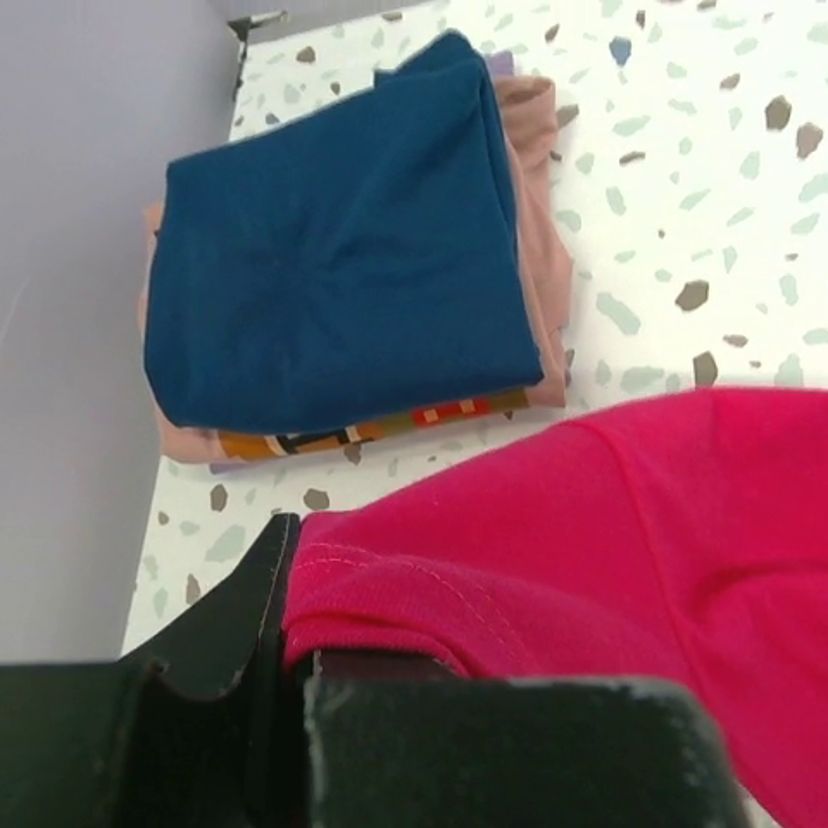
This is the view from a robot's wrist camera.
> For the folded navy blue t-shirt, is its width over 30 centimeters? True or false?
false
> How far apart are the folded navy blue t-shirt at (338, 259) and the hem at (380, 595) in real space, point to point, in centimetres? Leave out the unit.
28.5
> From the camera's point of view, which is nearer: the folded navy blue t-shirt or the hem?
hem
